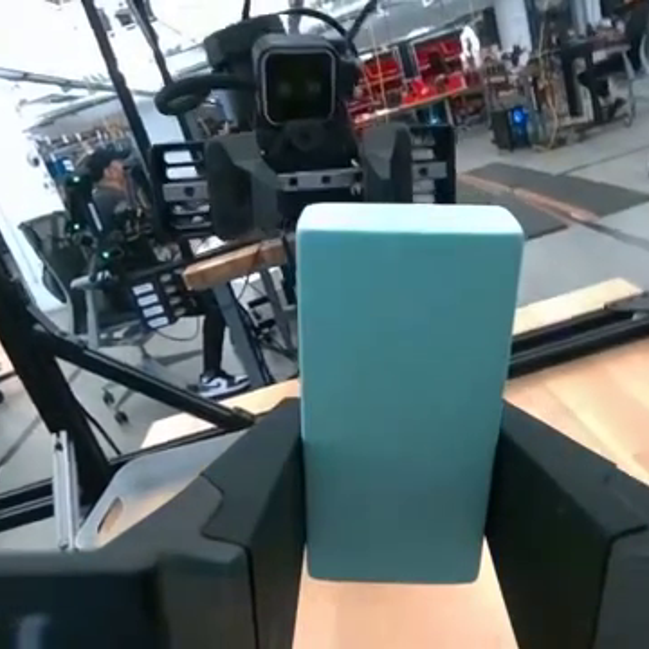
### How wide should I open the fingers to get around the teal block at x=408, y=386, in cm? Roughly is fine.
3 centimeters or so.

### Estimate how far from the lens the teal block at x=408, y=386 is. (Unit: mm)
87 millimeters, roughly.

